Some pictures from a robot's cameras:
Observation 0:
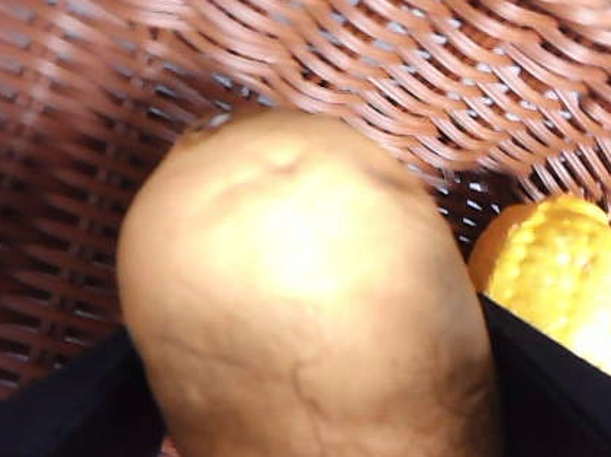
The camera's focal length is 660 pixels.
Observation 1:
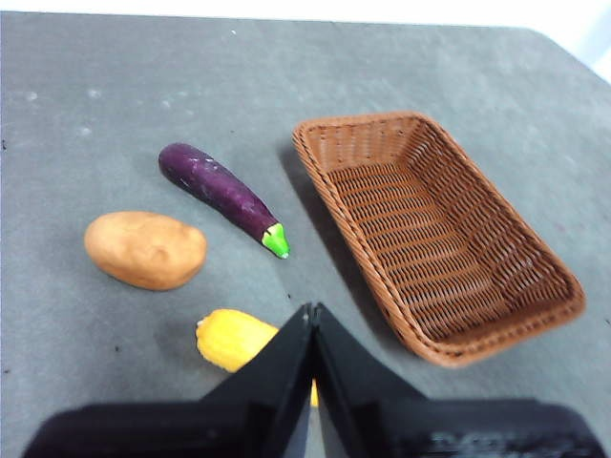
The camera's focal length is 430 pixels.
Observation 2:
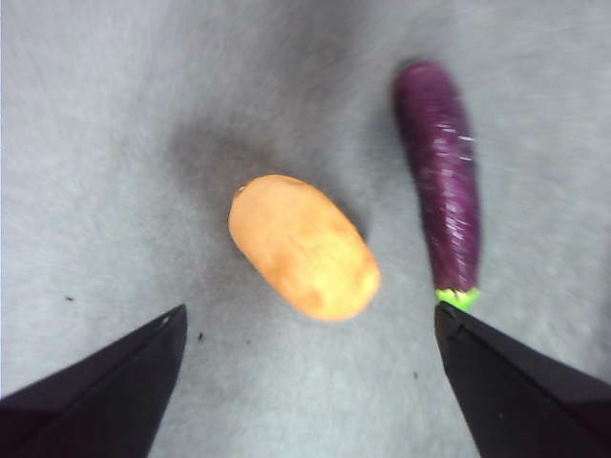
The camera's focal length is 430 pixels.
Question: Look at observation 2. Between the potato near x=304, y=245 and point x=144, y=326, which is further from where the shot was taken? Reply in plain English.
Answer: The potato near x=304, y=245.

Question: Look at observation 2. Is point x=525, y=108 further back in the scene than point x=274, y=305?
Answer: Yep.

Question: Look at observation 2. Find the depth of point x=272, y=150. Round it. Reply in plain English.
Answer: I'd say 27 cm.

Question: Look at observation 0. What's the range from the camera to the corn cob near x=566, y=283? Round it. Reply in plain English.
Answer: Around 18 cm.

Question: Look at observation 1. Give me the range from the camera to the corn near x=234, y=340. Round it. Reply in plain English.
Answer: The depth is 32 cm.

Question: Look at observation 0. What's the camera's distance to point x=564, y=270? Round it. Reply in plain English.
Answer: Its depth is about 18 cm.

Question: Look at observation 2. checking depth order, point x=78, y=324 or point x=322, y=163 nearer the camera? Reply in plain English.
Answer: Closer: point x=78, y=324

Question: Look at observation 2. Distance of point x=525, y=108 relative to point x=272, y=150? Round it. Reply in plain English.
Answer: Somewhere around 20 cm.

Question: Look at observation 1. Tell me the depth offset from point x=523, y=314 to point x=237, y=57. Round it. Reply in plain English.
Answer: 26 cm farther.

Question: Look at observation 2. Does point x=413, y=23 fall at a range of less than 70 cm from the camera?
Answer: Yep.

